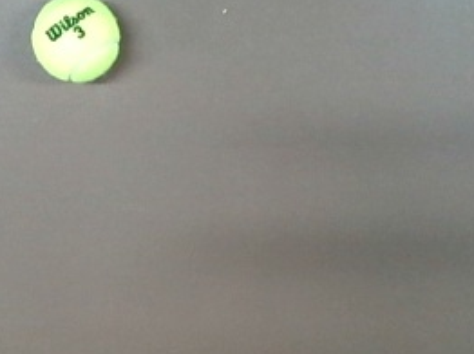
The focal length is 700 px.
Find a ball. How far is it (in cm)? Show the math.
Position in the image: (75, 27)
Opposite edges: (33, 33), (118, 42)
Span in pixels = sqrt((118 - 33)**2 + (42 - 33)**2) = 85 px
Actual span ~ 6.5 cm
Depth = focal length * actual span / span in pixels = 700 * 6.5 / 85 = 53.5 cm
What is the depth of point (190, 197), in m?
0.612
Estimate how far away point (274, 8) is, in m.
0.577
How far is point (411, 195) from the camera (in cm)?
60.9
